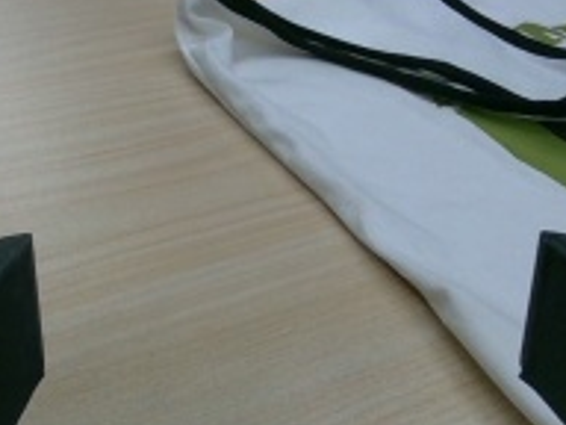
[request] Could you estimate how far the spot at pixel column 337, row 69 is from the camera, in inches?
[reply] The spot at pixel column 337, row 69 sits about 10.5in away.
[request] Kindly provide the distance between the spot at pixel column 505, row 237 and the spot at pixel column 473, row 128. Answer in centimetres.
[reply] That's roughly 6.0cm.
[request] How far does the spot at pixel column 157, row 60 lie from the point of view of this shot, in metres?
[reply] 0.266m or so.
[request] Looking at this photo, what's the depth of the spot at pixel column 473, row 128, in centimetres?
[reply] About 24.3cm.
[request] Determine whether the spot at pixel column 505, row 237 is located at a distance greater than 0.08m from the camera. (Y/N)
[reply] Y
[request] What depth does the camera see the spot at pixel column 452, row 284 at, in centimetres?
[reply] Close to 17.4cm.
